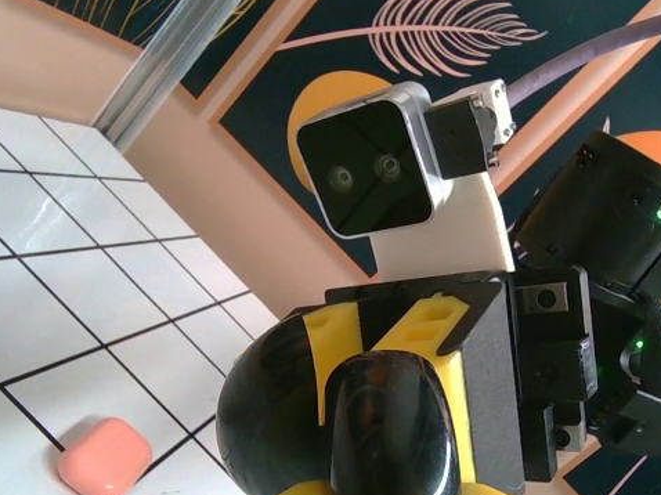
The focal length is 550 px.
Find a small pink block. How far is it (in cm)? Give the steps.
Pixel: (105, 462)
Endpoints: (76, 492), (136, 431)
Size in pixels = sqrt((136 - 76)^2 + (492 - 431)^2) = 86 px
Real size: about 5.3 cm
Depth = focal length * real size / size in pixels = 550 * 5.3 / 86 = 33.9 cm
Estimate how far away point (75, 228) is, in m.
0.523
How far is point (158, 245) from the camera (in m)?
0.620
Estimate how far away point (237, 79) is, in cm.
75.0
